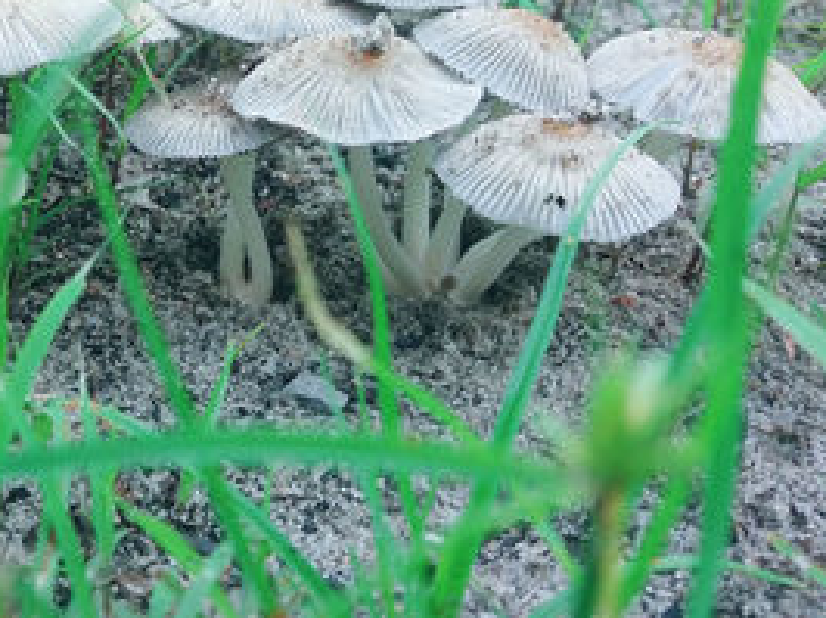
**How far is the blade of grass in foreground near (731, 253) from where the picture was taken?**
0.205 metres

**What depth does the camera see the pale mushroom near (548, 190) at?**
0.304 metres

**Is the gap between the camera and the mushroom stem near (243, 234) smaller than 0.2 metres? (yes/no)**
no

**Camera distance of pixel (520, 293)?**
0.344 metres

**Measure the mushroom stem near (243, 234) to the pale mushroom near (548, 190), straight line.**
0.058 metres

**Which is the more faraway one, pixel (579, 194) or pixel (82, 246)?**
pixel (82, 246)

